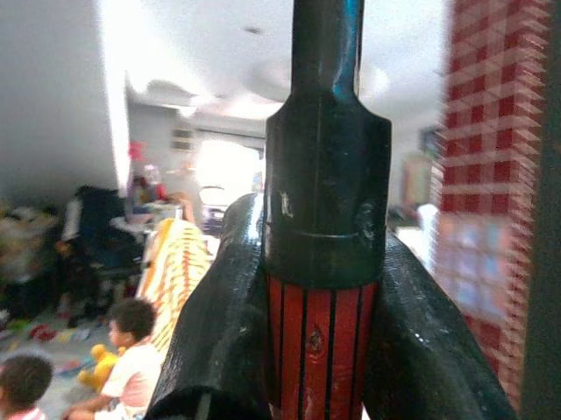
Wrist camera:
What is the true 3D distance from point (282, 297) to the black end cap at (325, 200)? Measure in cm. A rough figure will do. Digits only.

2

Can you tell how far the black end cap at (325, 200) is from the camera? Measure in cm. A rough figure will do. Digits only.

6

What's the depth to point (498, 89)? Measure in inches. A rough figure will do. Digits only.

26

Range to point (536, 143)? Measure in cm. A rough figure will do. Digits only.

60

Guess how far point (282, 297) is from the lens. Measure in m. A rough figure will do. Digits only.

0.06

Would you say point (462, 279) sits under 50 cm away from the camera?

Nope.

